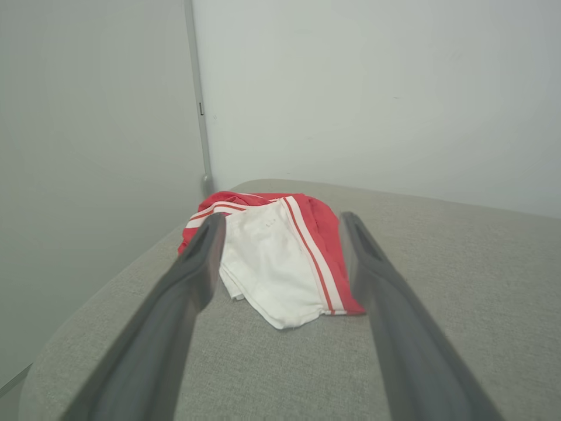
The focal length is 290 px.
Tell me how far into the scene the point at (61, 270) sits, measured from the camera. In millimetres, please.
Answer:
569 mm.
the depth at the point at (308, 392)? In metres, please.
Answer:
0.221 m.
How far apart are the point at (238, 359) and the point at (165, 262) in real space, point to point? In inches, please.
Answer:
7.2 in.
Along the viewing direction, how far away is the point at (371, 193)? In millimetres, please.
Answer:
534 mm.
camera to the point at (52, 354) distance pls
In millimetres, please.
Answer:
276 mm.
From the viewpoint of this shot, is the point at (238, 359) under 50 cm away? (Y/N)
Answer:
Y.
